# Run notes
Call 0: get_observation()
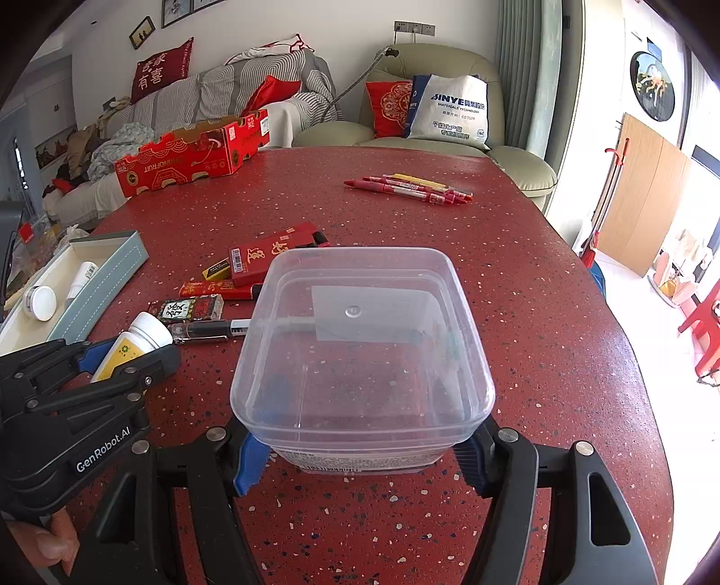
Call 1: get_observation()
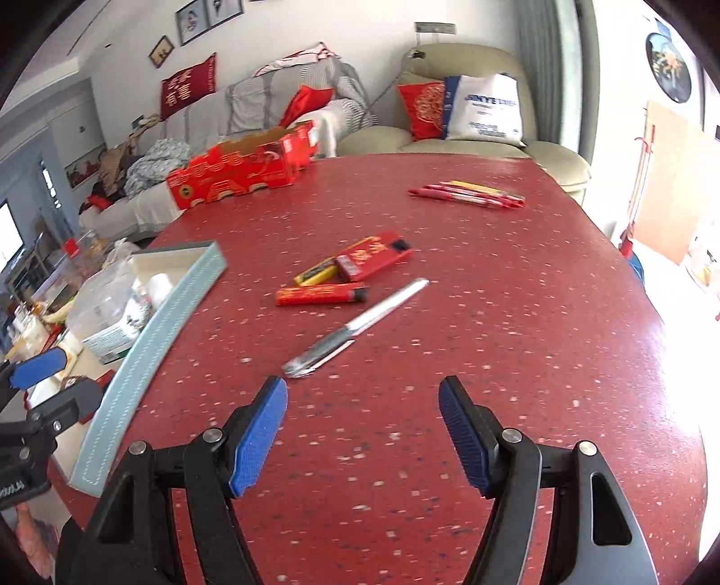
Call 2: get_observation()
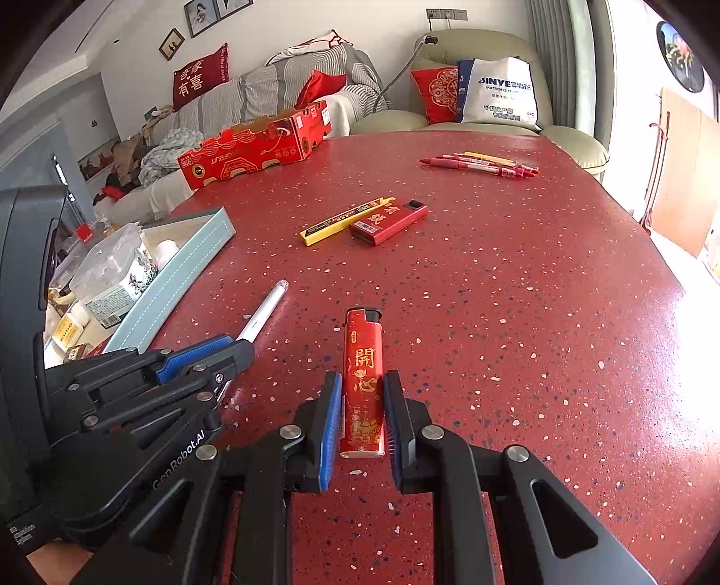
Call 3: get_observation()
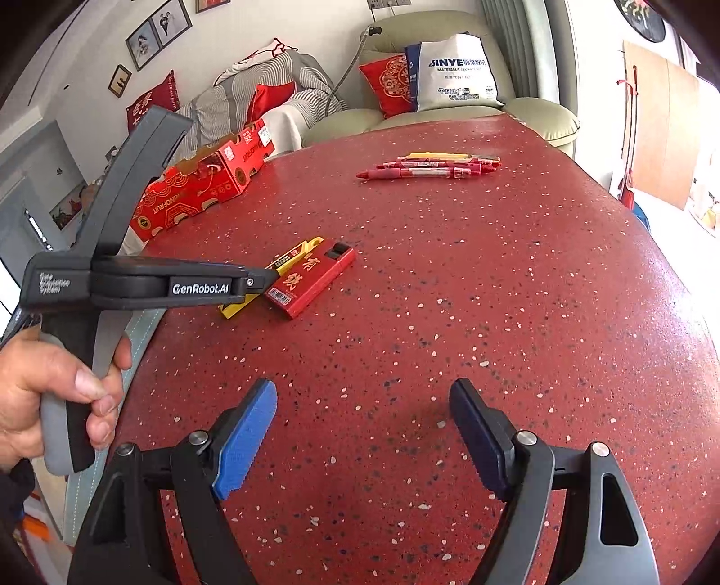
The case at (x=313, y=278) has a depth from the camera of 0.190 metres.
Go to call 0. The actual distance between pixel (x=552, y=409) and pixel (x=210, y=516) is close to 0.175 metres.
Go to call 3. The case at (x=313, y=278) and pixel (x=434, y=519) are 0.162 metres apart.
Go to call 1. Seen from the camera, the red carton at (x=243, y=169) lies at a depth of 0.434 metres.
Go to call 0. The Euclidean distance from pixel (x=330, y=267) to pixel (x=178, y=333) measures 0.129 metres.
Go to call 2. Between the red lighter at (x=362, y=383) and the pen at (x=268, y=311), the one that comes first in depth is the red lighter.
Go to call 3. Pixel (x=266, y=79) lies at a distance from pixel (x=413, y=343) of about 1.746 metres.
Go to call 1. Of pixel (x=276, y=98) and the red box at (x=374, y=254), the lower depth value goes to the red box at (x=374, y=254).
